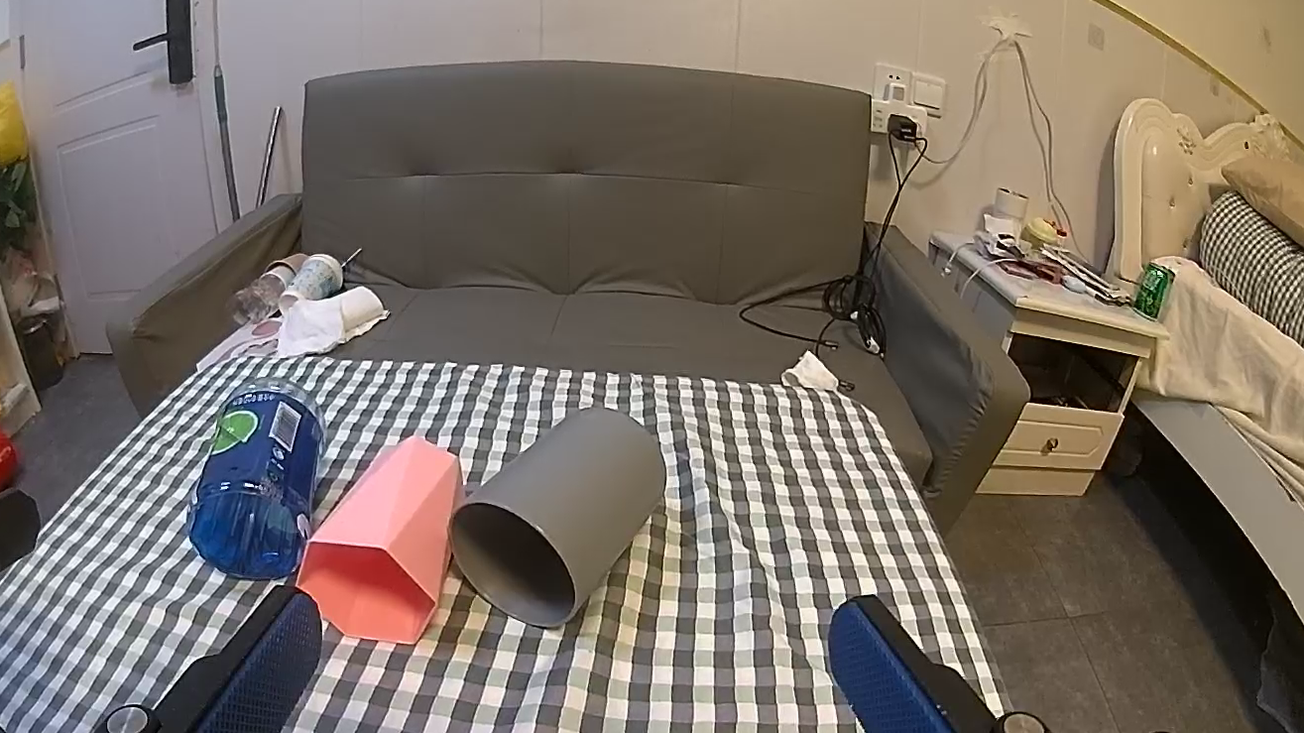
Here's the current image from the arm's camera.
Input: how long the grey round cup at (564,478) in real life
In cm, please. Return JSON.
Output: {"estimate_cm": 11.5}
Input: Give me the range from the camera to the grey round cup at (564,478). In cm, please. Return JSON.
Output: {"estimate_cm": 26.7}
Input: What's the camera's distance to the blue bottle at (256,487)? In cm, please. Return JSON.
Output: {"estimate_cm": 26.2}
Input: Grasp planning: width of the grey round cup at (564,478)? In cm, please. Return JSON.
Output: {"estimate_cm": 6.5}
